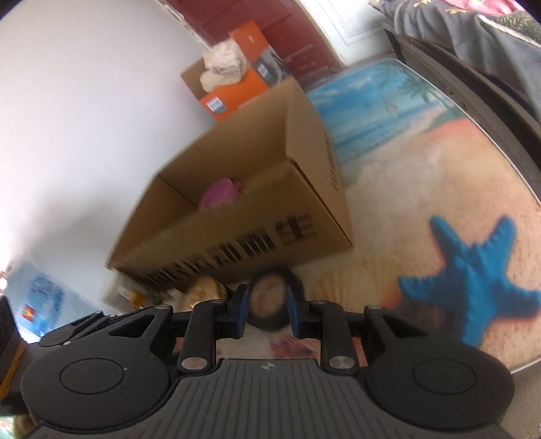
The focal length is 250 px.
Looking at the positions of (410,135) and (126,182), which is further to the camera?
(126,182)

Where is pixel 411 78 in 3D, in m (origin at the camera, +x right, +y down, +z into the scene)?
(0.242, -0.257, 0.320)

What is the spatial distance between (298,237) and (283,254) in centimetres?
2.9

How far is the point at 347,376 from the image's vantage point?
0.174 ft

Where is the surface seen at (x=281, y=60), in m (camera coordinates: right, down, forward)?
(0.085, -1.083, 1.347)

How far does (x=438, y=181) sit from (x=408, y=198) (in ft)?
0.123

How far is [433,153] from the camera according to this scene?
22.1cm

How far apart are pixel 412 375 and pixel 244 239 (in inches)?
7.19

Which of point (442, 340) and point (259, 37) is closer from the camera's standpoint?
point (442, 340)

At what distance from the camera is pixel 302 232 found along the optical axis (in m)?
0.206

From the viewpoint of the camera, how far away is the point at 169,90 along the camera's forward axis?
1257mm

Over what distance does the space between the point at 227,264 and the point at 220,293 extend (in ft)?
0.104

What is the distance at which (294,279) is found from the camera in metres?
0.230

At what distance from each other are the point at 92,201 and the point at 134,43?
1063 mm

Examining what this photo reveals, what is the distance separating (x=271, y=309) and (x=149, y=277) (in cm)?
17.5

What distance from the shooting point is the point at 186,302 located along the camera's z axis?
10.05 inches

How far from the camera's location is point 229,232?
21.3 cm

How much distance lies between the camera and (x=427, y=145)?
0.760ft

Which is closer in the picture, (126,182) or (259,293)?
(259,293)

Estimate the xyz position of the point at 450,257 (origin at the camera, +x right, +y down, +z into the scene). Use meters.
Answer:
(0.142, 0.020, 0.159)

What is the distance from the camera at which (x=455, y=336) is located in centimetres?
12.5

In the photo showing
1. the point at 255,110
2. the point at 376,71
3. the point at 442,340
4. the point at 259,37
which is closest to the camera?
the point at 442,340

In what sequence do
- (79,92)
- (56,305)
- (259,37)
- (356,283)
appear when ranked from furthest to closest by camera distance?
(259,37) > (79,92) > (56,305) > (356,283)
